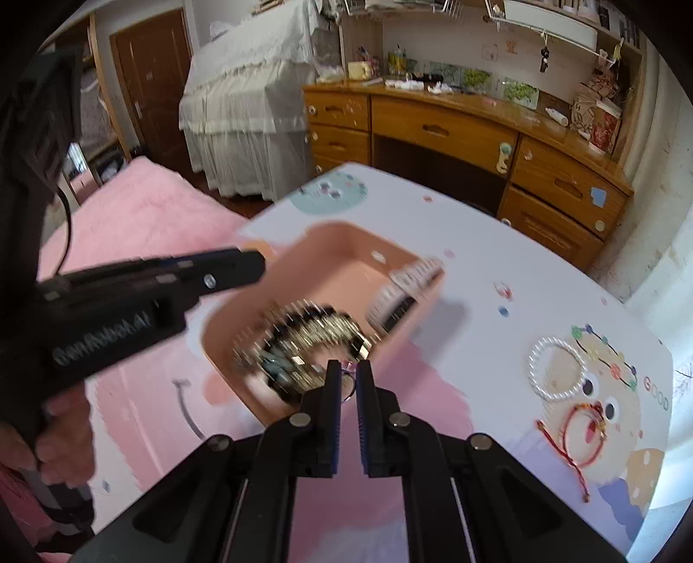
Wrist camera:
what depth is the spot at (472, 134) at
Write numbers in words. Fifty-seven centimetres.
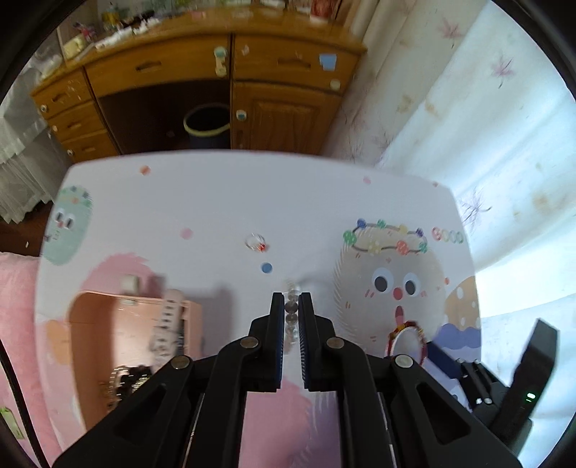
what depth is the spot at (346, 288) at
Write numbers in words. Twenty-two centimetres.
